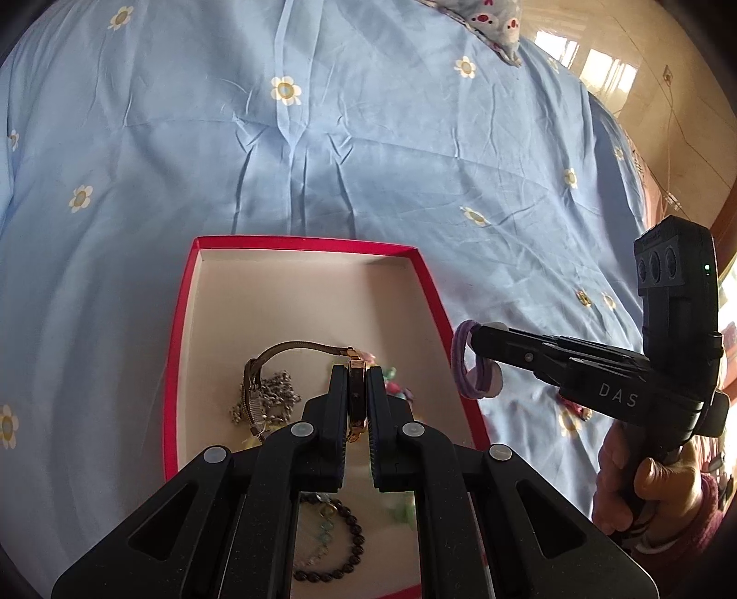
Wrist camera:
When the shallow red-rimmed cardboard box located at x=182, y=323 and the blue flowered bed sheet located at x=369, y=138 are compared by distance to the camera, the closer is the shallow red-rimmed cardboard box.
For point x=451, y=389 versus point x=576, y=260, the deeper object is point x=576, y=260.
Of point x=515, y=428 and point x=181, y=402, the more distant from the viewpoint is point x=515, y=428.
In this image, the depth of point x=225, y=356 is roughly 19 centimeters.
